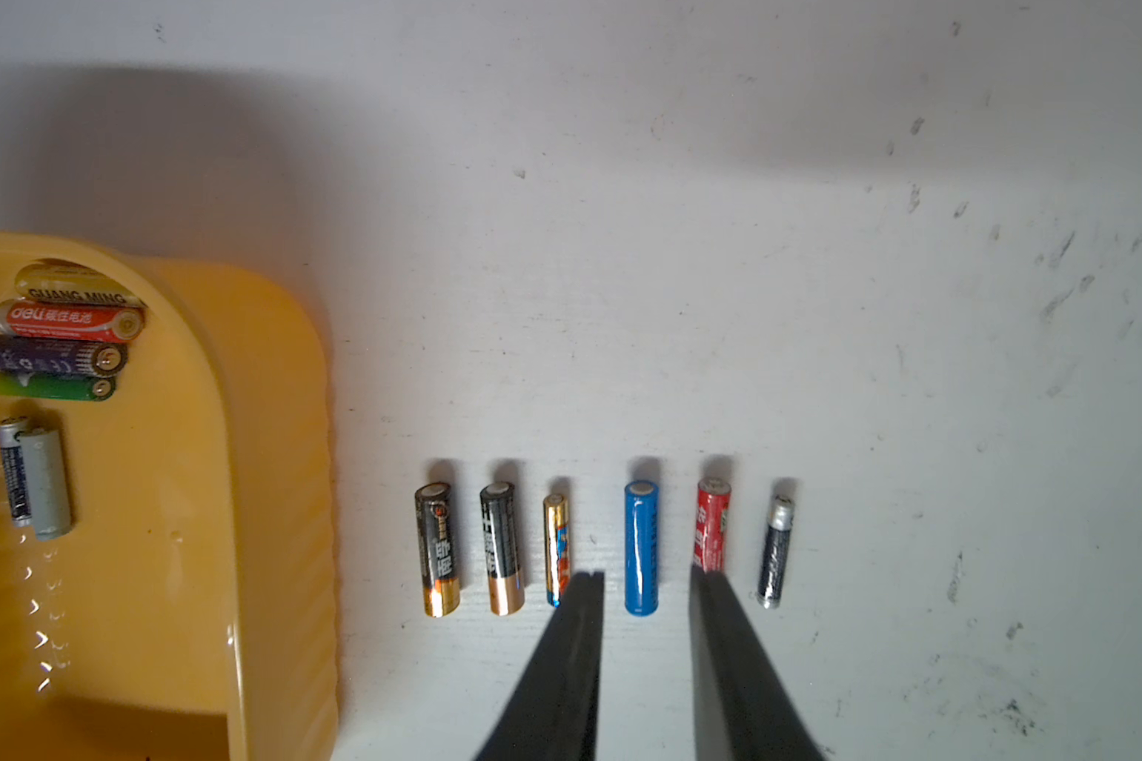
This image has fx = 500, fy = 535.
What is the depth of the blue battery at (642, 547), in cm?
18.9
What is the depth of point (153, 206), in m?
0.198
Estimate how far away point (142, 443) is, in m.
0.208
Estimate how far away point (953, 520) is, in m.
0.202
